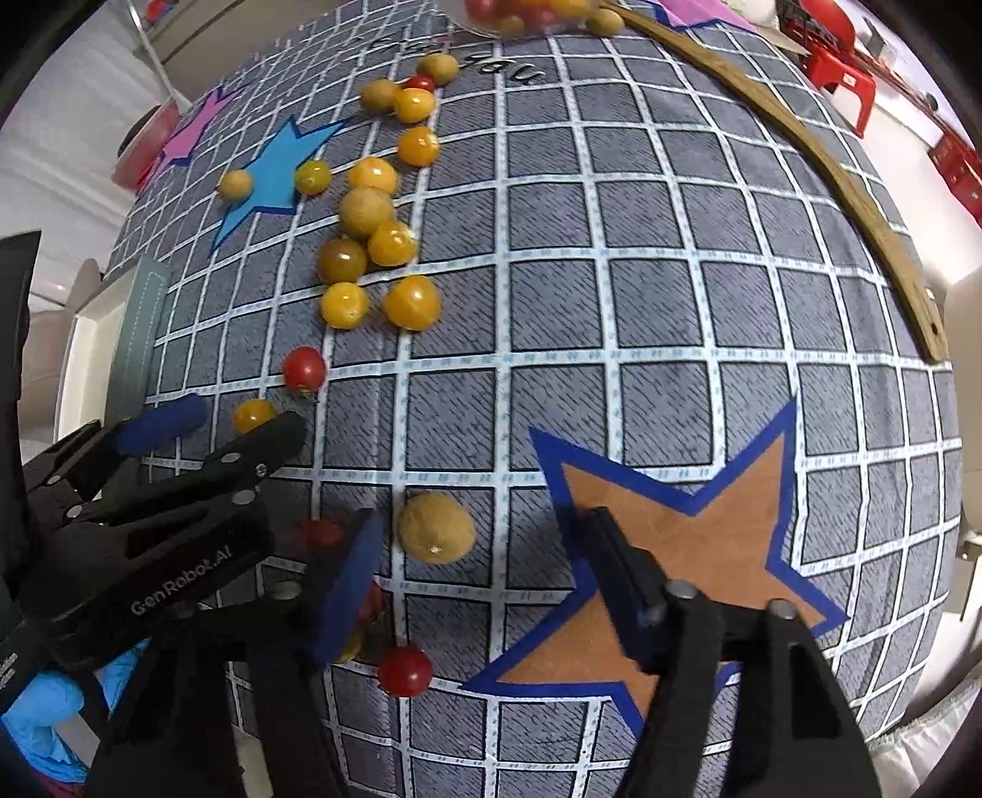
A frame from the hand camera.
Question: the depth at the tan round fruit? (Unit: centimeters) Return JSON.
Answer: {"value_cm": 11.4}

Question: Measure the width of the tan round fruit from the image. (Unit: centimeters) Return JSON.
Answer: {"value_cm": 2.6}

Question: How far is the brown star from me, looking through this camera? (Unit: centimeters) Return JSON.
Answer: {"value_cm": 11.2}

